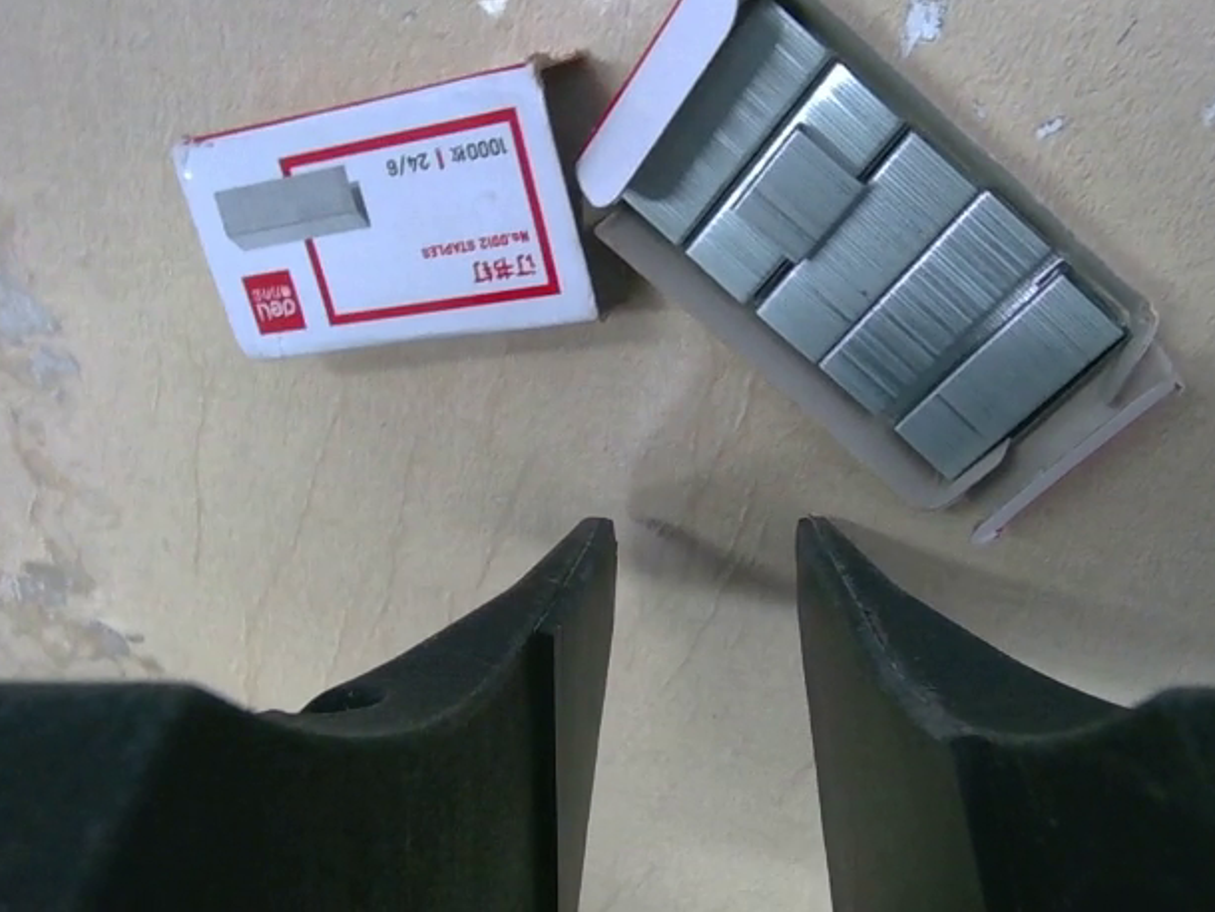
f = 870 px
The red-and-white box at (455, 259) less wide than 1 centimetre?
no
